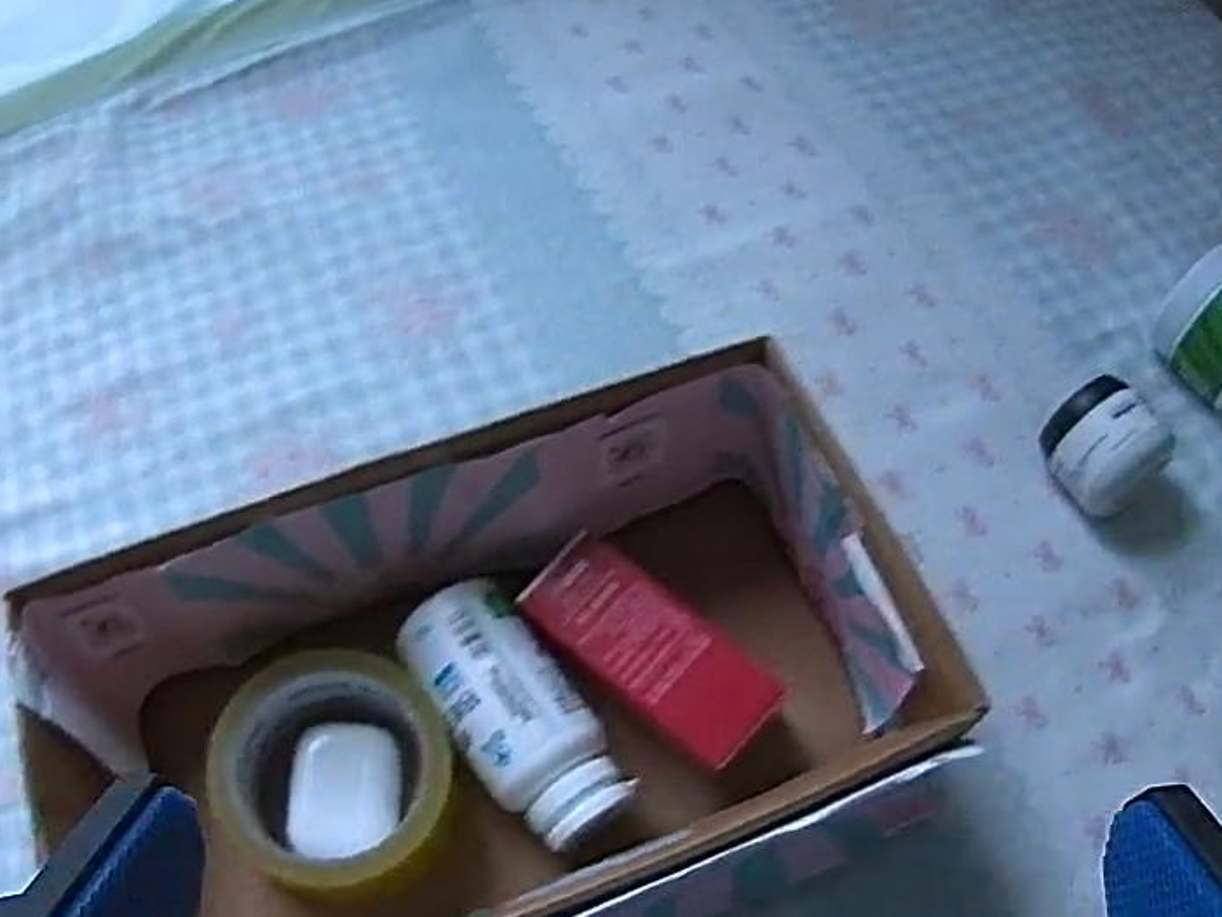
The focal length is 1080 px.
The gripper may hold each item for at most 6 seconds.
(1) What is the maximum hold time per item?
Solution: Each item may be held for at most 6 seconds.
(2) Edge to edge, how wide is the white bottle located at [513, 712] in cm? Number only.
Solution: 4.9
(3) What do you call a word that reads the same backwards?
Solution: A palindrome
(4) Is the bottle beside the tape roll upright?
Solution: No, lying on its side
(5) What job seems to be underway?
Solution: Small items seem to be getting packed into or taken out of a box.
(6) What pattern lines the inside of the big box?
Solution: It has pink and teal rays spreading outward.
